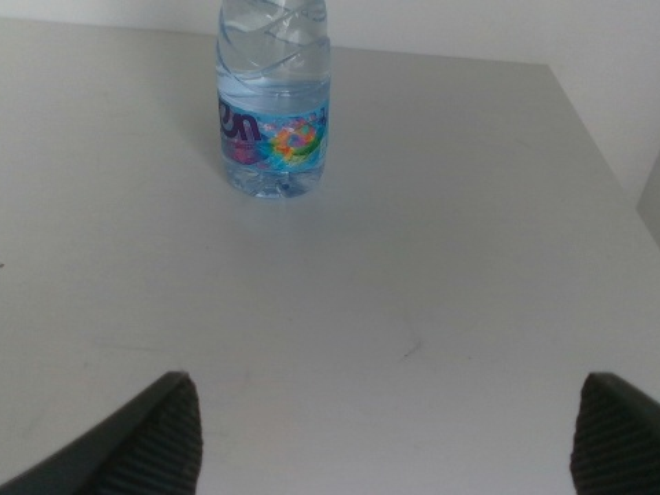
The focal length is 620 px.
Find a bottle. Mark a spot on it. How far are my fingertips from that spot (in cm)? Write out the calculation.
Where the fingertips would meet: at (388, 418), depth ~ 11.9 cm
Bottle: at (274, 112), depth ~ 34.0 cm
Ahead = object depth - fingertip depth = 34.0 - 11.9 = 22.1 cm
Right of the fingertips ~ -4.9 cm
Down from the fingertips ~ -10.8 cm
Straight-line distance = sqrt(ahead**2 + right**2 + down**2) = sqrt(22.1**2 + (-4.9)**2 + (-10.8)**2) = 25.1 cm
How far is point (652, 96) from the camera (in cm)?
61.9
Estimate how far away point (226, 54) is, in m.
0.335
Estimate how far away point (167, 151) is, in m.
0.416
